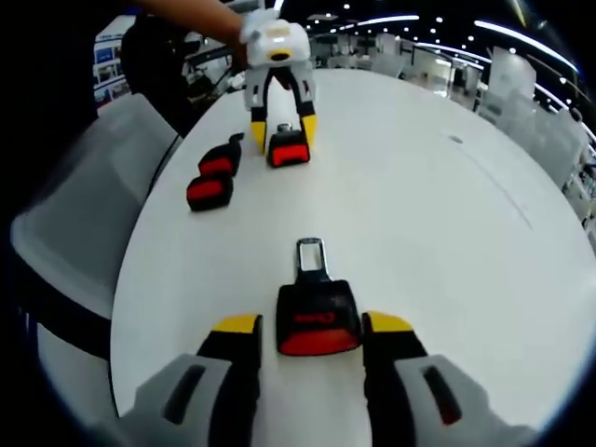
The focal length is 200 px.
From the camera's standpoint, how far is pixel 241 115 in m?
0.430

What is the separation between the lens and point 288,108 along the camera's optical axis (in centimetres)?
43.1

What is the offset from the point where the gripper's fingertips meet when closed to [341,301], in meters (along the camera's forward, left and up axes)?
(-0.016, -0.017, 0.018)

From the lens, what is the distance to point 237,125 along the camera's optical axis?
384 millimetres

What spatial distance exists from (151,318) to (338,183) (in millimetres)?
240

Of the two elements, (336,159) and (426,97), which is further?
(426,97)

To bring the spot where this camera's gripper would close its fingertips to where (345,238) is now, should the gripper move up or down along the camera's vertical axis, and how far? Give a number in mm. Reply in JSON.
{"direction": "up", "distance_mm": 52}

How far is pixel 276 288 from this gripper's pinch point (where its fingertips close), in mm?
35

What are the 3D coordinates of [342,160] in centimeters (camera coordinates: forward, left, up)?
(24.9, -5.0, 8.9)

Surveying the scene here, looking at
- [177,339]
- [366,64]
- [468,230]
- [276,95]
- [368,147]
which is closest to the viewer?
[177,339]

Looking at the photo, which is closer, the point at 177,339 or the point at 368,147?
the point at 177,339

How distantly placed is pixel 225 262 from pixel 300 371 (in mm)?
108

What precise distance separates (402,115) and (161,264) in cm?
54.8

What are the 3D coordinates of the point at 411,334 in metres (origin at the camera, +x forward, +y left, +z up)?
(0.074, -0.051, -0.051)

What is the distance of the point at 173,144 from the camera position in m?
0.358

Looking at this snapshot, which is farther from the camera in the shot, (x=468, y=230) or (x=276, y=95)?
(x=276, y=95)

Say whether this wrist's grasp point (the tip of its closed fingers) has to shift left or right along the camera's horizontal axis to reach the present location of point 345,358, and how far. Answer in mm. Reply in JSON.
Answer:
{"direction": "right", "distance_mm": 22}

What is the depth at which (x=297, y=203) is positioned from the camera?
0.200 m

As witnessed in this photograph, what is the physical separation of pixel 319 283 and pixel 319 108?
0.433 metres

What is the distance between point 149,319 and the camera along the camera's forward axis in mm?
122

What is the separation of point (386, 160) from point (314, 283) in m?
0.207

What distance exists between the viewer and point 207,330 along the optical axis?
0.399ft

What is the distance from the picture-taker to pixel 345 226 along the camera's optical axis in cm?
17.7

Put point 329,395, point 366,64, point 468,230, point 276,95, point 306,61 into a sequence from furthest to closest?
point 366,64, point 276,95, point 306,61, point 468,230, point 329,395

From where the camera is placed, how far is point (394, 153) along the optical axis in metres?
0.261

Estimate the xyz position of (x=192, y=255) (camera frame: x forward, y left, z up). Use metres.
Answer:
(0.166, 0.109, -0.027)

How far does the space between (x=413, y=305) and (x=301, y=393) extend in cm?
10.2
